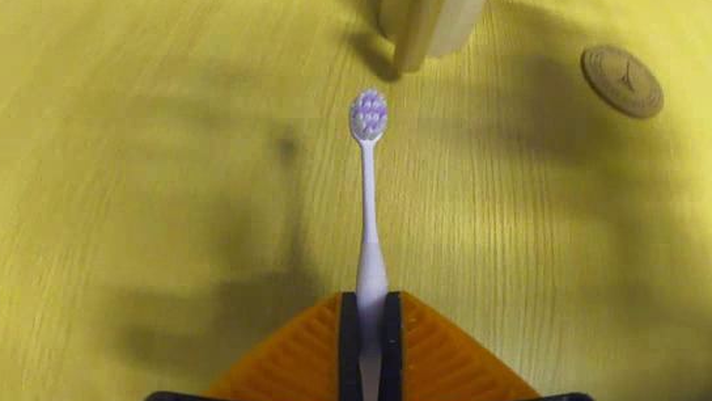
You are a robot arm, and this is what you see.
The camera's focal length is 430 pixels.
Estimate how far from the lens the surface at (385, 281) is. 5.9 in
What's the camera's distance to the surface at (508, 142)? 10.5 in
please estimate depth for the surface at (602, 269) 9.1 in
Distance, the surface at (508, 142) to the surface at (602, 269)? 4.6 in
